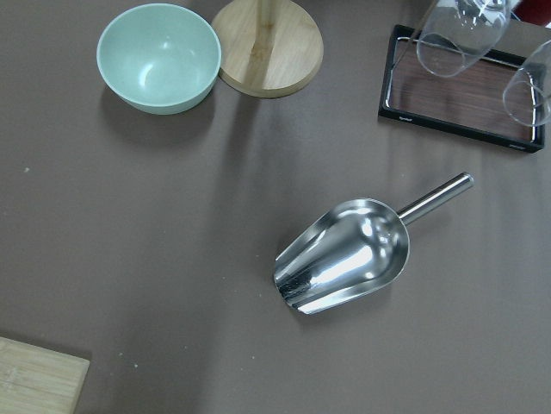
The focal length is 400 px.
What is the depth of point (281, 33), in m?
0.516
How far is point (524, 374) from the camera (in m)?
0.431
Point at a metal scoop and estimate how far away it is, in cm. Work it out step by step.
Position in the image: (353, 252)
Endpoints: (358, 199), (396, 277)
Span in the image = sqrt((396 - 358)**2 + (277 - 199)**2) = 87 px
Actual span ~ 9.0 cm
Distance from the camera = focal length * actual span / span in the image = 400 * 9.0 / 87 = 41.4 cm
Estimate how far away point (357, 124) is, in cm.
50.0
